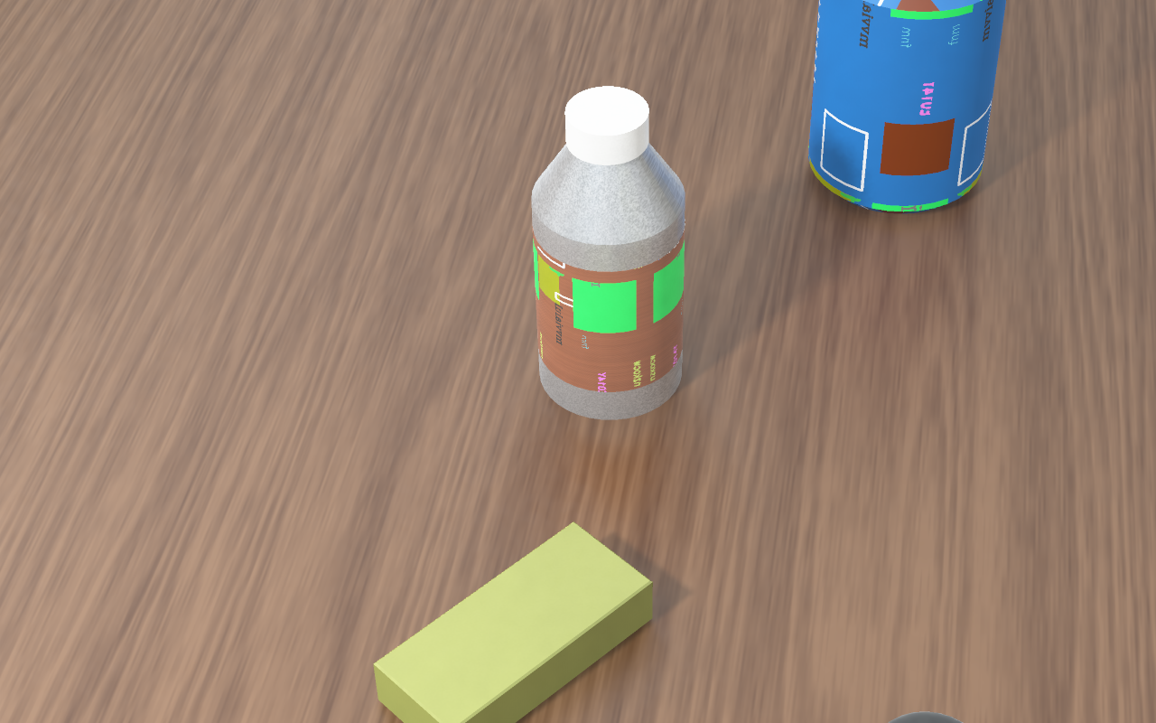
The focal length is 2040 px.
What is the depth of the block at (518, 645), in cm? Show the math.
Physical span ≈ 4.4 cm
Endpoints: (478, 589), (552, 693)
Span in pixels = √((552 − 478)² + (693 − 589)²) = 128 px
Depth = focal length × physical span ÷ span in pixels = 2040 × 4.4 ÷ 128 = 70.1 cm
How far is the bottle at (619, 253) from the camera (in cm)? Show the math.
Physical span ≈ 5.6 cm
Endpoints: (534, 253), (684, 253)
Span in pixels = 684 − 534 = 150 px
Depth = focal length × physical span ÷ span in pixels = 2040 × 5.6 ÷ 150 = 76.2 cm
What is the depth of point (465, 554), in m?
0.745
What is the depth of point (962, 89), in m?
0.839
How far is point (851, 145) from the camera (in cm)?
86.2
